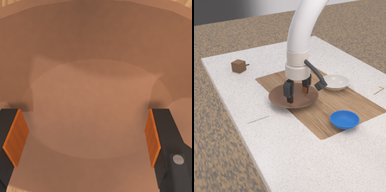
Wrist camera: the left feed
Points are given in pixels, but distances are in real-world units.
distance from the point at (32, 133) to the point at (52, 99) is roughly 3.9cm
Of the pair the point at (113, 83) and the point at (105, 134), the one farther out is the point at (105, 134).
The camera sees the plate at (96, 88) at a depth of 11.6cm.
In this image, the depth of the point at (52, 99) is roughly 12.3cm.
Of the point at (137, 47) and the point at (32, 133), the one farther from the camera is the point at (32, 133).
